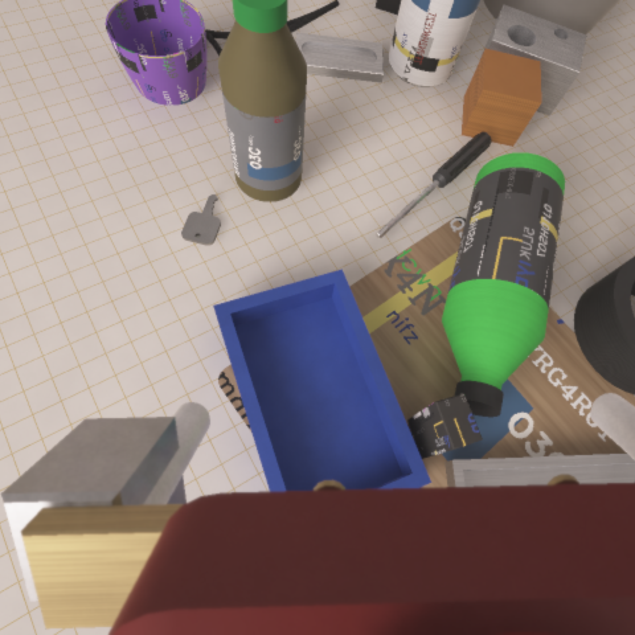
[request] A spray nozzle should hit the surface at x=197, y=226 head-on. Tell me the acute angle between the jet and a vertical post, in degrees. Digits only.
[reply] 1
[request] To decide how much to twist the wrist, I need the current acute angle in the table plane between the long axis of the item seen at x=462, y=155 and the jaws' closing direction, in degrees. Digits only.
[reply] 47
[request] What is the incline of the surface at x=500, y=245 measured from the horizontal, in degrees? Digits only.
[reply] 26
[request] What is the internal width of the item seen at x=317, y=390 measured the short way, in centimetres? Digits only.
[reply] 7.3
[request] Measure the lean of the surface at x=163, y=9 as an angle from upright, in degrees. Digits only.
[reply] 4
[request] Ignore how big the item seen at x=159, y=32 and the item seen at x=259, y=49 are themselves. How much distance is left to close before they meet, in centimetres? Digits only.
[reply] 6.8
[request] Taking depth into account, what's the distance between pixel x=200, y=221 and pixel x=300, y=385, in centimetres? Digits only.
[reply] 15.4
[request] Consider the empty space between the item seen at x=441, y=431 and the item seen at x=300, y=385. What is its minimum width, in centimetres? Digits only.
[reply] 0.9
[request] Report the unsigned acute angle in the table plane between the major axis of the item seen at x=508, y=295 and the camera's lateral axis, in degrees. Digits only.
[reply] 71
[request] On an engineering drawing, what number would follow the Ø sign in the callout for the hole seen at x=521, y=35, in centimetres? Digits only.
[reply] 2.8
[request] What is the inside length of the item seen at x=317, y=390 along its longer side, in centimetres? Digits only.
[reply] 13.4
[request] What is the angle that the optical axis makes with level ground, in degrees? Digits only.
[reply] 68
